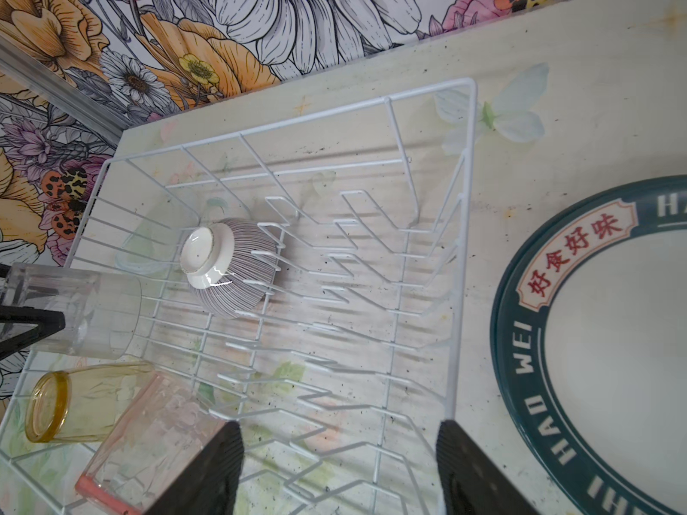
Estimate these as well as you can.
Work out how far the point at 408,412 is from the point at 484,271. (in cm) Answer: Roughly 13.1 centimeters in a straight line.
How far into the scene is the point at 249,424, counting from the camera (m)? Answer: 0.301 meters, roughly.
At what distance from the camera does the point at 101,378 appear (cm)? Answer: Estimated at 29.9 centimeters.
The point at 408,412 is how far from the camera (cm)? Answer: The point at 408,412 sits about 24.2 centimeters away.
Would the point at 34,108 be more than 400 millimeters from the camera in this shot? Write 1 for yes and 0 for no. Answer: 1
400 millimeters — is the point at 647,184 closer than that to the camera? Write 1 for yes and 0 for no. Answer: 1
